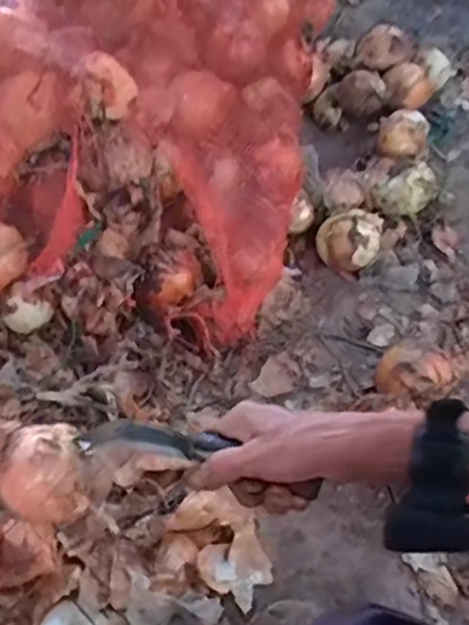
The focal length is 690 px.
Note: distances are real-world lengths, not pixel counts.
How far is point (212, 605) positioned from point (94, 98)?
0.575 metres

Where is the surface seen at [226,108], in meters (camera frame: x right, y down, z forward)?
(-0.010, -0.259, 0.892)

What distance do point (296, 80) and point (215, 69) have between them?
0.391 ft

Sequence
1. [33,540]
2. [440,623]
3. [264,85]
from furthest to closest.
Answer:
[264,85], [440,623], [33,540]

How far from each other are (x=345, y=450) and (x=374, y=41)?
3.167 feet

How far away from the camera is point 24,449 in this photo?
0.509m

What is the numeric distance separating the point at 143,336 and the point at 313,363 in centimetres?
22.5

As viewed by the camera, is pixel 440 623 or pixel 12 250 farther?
pixel 12 250

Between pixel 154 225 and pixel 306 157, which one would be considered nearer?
pixel 154 225

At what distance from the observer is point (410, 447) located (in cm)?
42.9

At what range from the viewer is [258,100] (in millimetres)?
890

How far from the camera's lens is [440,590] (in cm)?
73.9

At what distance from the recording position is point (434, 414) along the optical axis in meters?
0.423

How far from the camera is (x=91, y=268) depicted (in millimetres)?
829

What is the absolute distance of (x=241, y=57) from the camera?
2.871ft

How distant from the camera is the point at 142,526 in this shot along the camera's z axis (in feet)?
2.394

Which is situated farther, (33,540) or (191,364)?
(191,364)

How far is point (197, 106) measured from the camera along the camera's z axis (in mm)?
886

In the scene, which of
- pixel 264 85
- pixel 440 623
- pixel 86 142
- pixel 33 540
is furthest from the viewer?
pixel 264 85

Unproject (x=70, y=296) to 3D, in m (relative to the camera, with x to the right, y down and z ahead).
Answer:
(-0.199, -0.019, 0.837)

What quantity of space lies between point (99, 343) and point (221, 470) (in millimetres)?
415

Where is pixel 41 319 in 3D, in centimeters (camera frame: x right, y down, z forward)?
(-24.0, 0.9, 85.5)

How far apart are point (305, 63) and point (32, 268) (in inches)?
18.61
